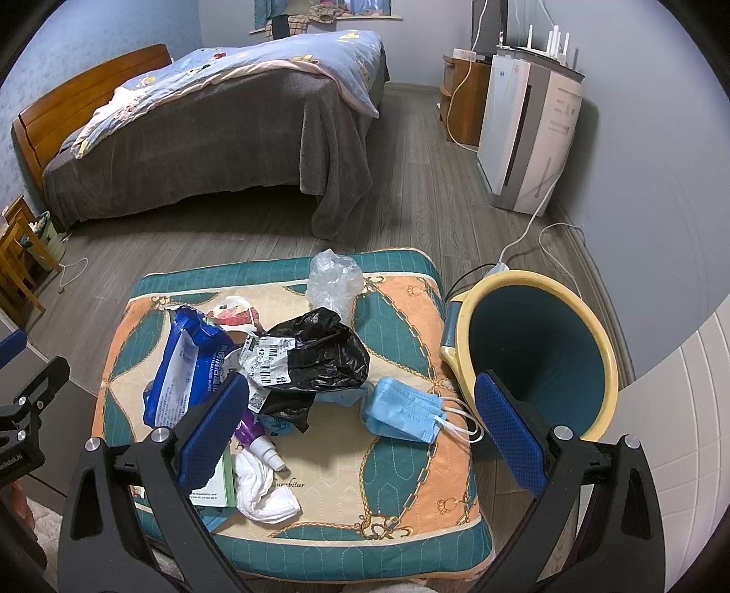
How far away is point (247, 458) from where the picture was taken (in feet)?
0.798

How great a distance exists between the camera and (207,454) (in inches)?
2.68

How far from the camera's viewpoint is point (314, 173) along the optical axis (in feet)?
2.152

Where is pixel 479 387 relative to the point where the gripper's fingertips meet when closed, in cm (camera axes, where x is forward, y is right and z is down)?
(-2.7, 4.6, -0.1)

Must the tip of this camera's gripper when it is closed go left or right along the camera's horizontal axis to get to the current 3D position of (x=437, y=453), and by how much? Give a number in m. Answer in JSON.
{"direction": "right", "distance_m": 0.075}

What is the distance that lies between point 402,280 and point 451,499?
0.279 meters

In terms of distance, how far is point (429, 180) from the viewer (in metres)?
1.022

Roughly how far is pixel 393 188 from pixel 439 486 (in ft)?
3.148

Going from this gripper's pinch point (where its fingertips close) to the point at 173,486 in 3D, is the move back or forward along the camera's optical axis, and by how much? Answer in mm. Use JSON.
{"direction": "back", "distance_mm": 85}

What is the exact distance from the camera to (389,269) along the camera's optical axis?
390 millimetres

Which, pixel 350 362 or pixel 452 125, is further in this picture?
pixel 452 125

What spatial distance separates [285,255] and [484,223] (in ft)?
2.104

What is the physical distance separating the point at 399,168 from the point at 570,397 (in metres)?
1.044

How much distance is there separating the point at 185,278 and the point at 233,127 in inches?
19.59

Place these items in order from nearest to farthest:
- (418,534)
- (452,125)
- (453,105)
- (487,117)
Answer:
1. (418,534)
2. (487,117)
3. (453,105)
4. (452,125)

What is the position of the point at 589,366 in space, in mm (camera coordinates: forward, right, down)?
(301, 335, 101)

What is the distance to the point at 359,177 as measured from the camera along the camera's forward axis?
802 mm

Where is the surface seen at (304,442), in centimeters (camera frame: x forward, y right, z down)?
(26.1, -6.0, 15.0)

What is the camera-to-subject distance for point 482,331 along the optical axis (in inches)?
16.65

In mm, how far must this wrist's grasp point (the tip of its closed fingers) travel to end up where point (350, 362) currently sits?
125

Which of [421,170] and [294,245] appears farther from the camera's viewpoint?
[421,170]

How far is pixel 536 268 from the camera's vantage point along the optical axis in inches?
28.59

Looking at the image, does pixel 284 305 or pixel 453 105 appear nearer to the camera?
pixel 284 305

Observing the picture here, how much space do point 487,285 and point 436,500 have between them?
26.0cm

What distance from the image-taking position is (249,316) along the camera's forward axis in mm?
317

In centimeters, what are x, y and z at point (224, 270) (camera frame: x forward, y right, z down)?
(40.1, -21.4, -4.3)

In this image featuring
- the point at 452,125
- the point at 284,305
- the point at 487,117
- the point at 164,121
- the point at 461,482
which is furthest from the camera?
the point at 452,125
